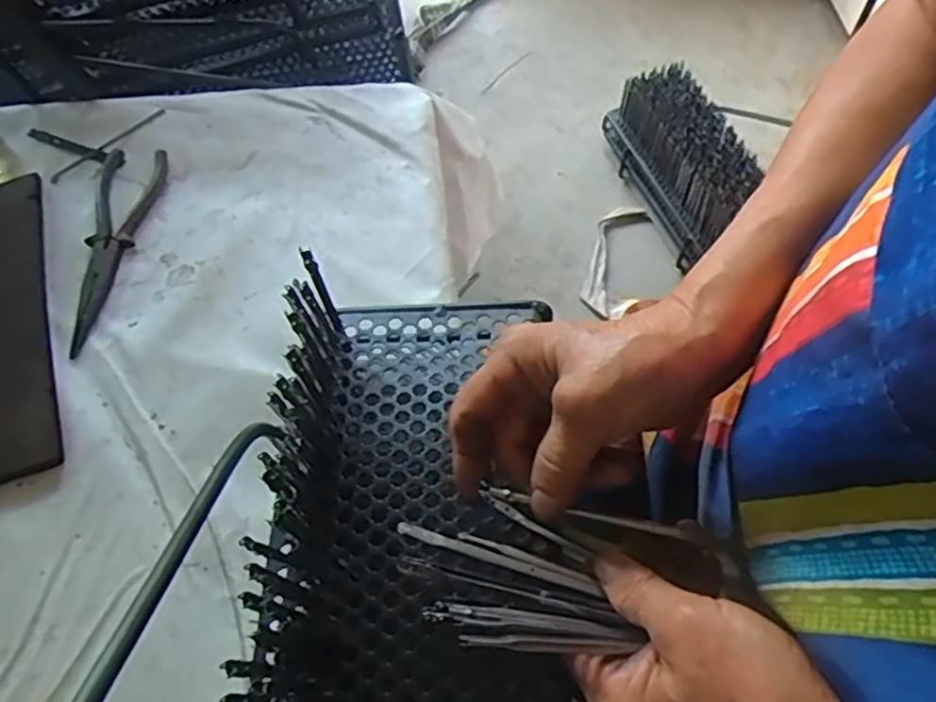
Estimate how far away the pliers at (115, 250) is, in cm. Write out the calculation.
Edges: (167, 158), (69, 351)
Actual span parallel to the image plane ≈ 16.8 cm
Span in pixels = sqrt((167 - 69)^2 + (351 - 158)^2) = 216 px
Focal length ≈ 710 px
Distance = focal length * actual span / span in pixels = 710 * 16.8 / 216 = 55.2 cm
